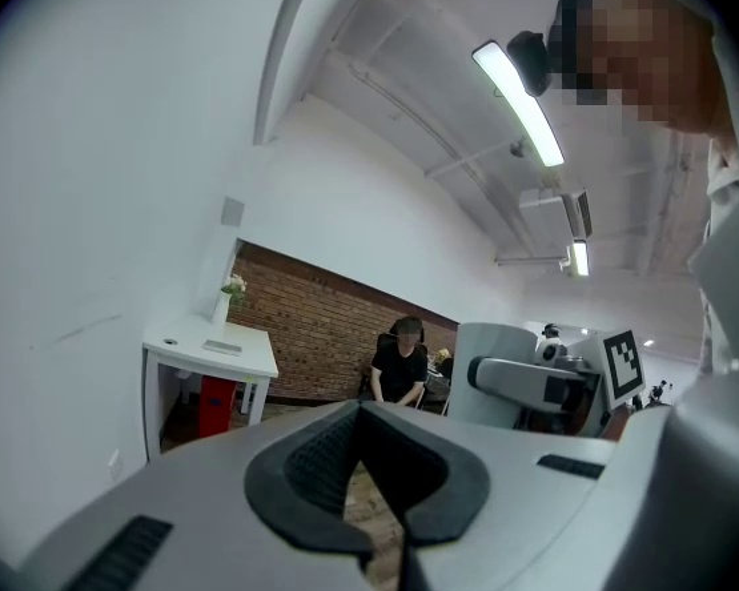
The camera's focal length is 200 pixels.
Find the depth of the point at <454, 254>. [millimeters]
2601 millimeters
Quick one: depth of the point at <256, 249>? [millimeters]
1523 millimeters
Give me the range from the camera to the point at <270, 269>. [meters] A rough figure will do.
1.60 meters
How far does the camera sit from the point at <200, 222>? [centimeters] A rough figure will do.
87 centimeters
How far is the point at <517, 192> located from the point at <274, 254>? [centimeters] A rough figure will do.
300 centimeters
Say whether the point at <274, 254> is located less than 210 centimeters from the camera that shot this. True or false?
True
